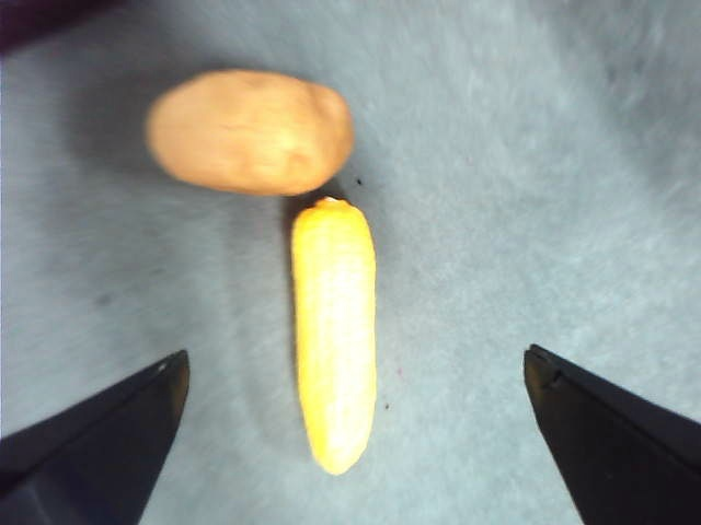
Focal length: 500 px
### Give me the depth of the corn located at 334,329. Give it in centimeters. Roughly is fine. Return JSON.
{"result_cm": 24}

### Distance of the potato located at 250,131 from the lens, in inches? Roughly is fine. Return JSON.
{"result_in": 9}

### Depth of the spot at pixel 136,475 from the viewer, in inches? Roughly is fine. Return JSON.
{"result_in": 4}

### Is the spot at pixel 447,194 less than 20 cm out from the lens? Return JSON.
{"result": false}

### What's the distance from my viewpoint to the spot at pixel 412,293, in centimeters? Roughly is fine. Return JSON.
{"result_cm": 29}

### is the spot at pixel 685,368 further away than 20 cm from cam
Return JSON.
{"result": true}

